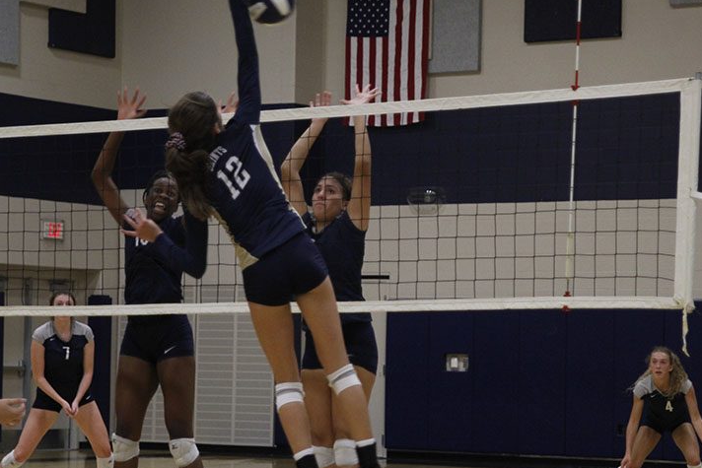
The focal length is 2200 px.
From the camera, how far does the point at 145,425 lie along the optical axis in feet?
103

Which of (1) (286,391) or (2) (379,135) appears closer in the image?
(1) (286,391)

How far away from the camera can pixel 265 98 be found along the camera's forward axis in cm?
3033

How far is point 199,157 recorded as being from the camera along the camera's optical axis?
888 centimetres

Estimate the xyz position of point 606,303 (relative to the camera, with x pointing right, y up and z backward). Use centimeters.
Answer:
(148, -40, -1267)

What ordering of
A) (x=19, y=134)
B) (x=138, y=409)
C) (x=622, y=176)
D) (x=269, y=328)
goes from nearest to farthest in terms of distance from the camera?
1. (x=269, y=328)
2. (x=138, y=409)
3. (x=19, y=134)
4. (x=622, y=176)

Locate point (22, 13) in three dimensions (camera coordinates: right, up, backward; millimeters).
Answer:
(-4443, 2984, -29691)

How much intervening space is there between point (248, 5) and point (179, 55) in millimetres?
22634

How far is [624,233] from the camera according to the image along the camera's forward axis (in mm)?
26944

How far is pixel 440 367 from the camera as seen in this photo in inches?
1140

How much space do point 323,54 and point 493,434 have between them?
610cm

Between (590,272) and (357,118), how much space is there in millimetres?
15379

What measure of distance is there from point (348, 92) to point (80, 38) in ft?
13.2

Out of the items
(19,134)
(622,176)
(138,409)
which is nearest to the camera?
(138,409)

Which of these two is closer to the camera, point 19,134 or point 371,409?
point 19,134

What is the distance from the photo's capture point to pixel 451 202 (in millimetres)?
28530

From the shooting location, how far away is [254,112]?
9045 millimetres

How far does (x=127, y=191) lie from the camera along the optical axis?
1247 inches

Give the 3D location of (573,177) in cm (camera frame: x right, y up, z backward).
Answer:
(272, 69, -2690)

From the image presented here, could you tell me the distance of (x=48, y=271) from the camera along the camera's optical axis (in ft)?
101

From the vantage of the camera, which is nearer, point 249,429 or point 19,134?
point 19,134

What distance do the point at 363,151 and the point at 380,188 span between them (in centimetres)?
1774

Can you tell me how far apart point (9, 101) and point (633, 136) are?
8528 millimetres
